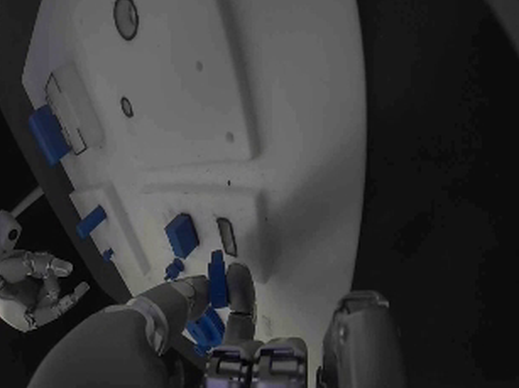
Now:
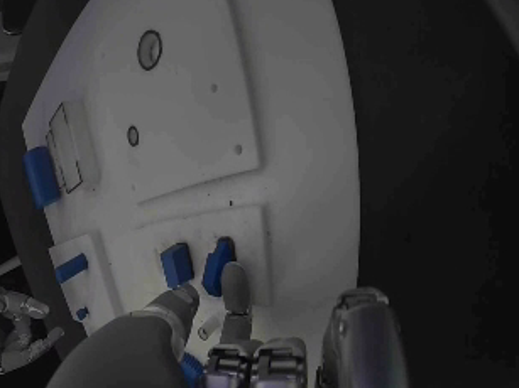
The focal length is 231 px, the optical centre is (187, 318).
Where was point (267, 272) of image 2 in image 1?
[266, 255]
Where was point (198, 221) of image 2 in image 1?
[198, 198]
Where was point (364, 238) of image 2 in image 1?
[367, 242]
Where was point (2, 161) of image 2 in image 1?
[12, 111]
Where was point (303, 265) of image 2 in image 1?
[301, 254]
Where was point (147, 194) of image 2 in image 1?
[149, 165]
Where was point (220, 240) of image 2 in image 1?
[219, 220]
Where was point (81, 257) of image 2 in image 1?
[100, 209]
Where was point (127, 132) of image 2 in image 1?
[120, 102]
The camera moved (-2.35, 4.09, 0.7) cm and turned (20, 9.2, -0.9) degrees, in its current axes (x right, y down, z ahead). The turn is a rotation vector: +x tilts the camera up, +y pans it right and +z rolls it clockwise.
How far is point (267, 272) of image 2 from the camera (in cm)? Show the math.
Same point in image 1: (266, 255)
Lens distortion: too large to triangulate
Depth ≈ 13.4 cm
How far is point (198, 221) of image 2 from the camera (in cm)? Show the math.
Same point in image 1: (198, 198)
Lens distortion: too large to triangulate
Depth ≈ 14.7 cm
